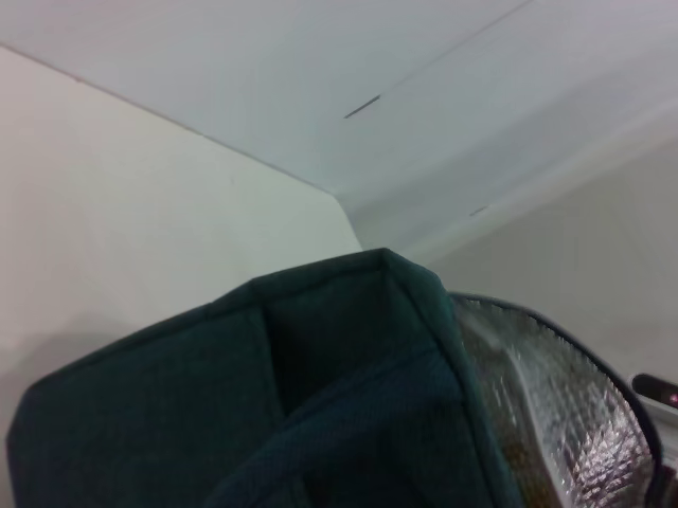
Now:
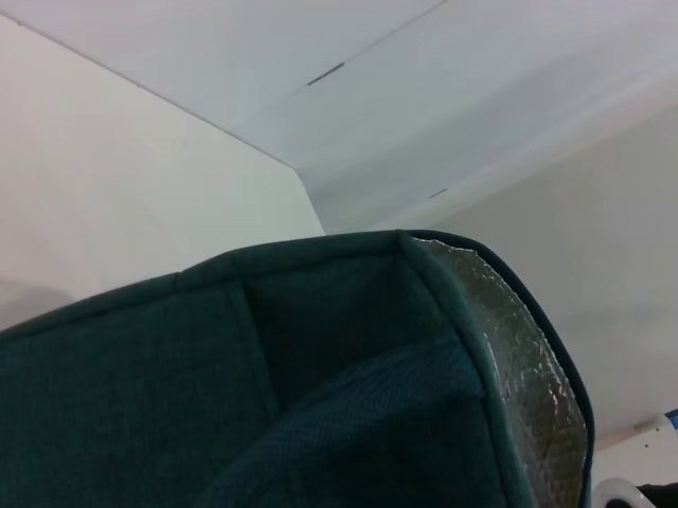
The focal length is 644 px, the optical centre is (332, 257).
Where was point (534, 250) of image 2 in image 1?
[577, 265]
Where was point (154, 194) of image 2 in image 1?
[203, 231]
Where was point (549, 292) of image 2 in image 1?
[594, 307]
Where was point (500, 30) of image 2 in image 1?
[532, 55]
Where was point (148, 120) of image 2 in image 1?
[196, 160]
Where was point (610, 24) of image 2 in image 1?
[644, 43]
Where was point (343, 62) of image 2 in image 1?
[380, 95]
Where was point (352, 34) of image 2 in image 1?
[386, 69]
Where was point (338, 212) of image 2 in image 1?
[377, 233]
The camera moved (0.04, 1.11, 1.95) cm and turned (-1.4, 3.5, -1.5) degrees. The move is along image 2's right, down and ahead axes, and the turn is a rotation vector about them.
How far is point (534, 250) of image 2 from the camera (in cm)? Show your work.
Same point in image 1: (577, 265)
Lens distortion: small
Without the rotation = (577, 265) rotated by (1.4, -3.5, 1.5) degrees = (533, 255)
Disparity in y = 255 − 250 = 5 px, too small to triangulate
Depth ≈ 149.5 cm
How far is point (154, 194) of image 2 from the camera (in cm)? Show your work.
Same point in image 1: (203, 231)
Lens distortion: small
Without the rotation = (203, 231) rotated by (1.4, -3.5, 1.5) degrees = (162, 211)
Disparity in y = 211 − 194 = 17 px
Pixels from centre = 211 − 257 = -46 px
Depth = (focal length × move down − pixels from centre × move ahead) ÷ disparity = (644 × 1.11 − (-46) × 1.95) ÷ 17 = (714.84 − (-89.7)) ÷ 17 = 804.54 ÷ 17 = 47.3 cm
